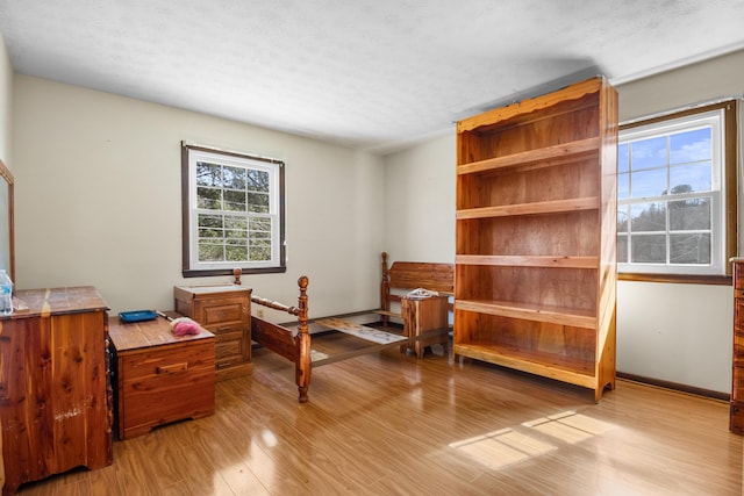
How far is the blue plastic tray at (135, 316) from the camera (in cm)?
305.1
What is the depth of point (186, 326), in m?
2.637
